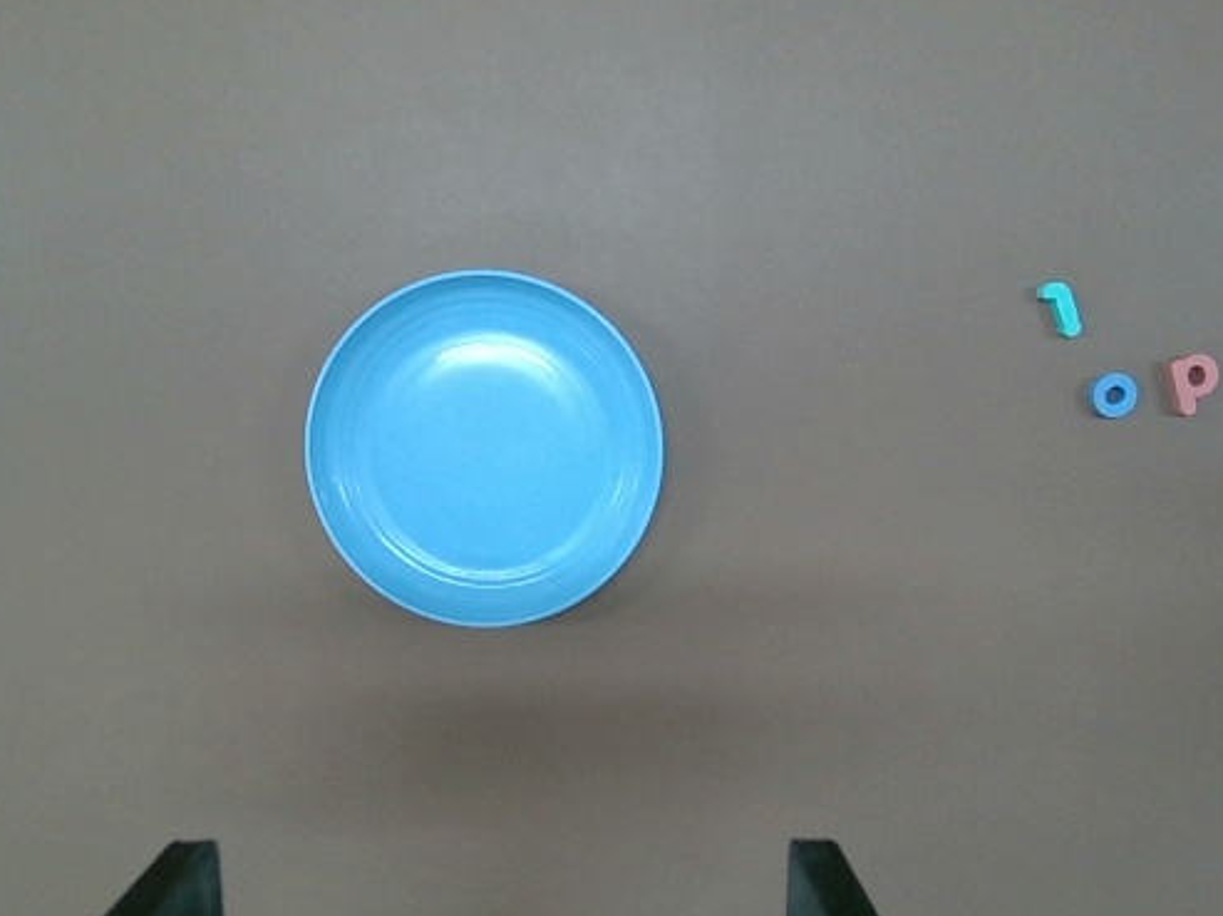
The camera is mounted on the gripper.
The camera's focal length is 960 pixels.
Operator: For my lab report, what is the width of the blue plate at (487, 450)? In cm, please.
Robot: 19.8
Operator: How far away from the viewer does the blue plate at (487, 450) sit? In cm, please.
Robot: 54.8
